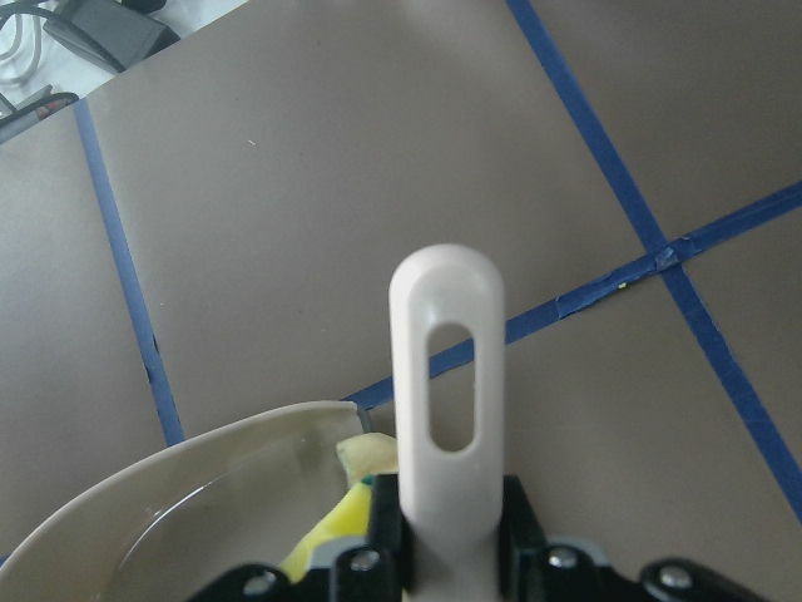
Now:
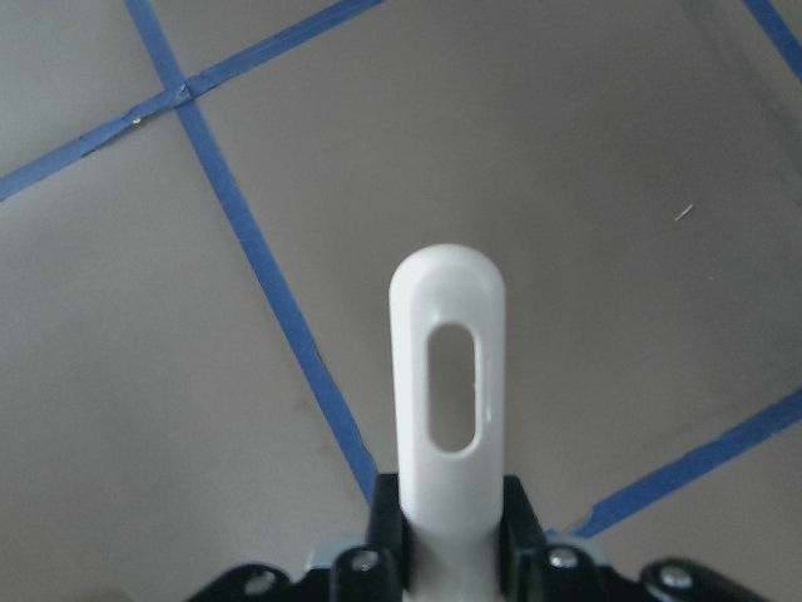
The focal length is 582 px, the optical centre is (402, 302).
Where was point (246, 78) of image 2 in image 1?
[738, 243]
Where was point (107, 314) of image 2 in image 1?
[603, 484]
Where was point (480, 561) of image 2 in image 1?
moved
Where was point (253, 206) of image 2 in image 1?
[759, 381]
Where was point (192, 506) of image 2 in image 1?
out of view
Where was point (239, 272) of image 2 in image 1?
[750, 452]
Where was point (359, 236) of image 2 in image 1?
out of view
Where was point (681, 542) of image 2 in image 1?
out of view
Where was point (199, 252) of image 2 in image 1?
[701, 427]
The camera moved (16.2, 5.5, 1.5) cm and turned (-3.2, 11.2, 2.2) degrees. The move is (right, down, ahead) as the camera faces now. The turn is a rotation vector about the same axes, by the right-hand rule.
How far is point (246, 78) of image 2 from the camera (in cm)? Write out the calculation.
Match in image 1: (738, 243)
Lens distortion: small
Without the rotation = (738, 243) rotated by (3.2, -11.2, -2.2) degrees = (599, 207)
Shift in x = 599 - 246 = 353 px
Pixels from centre = 599 - 402 = 197 px
Depth = (focal length * move right - pixels from centre * move ahead) / shift = (582 * 16.2 - 197 * 1.5) / 353 = (9428.4 - 295.5) / 353 = 9132.9 / 353 = 25.9 cm
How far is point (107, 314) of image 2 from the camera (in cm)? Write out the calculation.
Match in image 1: (603, 484)
Lens distortion: small
Without the rotation = (603, 484) rotated by (3.2, -11.2, -2.2) degrees = (486, 436)
Shift in x = 486 - 107 = 379 px
Pixels from centre = 486 - 402 = 84 px
Depth = (focal length * move right - pixels from centre * move ahead) / shift = (582 * 16.2 - 84 * 1.5) / 379 = (9428.4 - 126) / 379 = 9302.4 / 379 = 24.5 cm
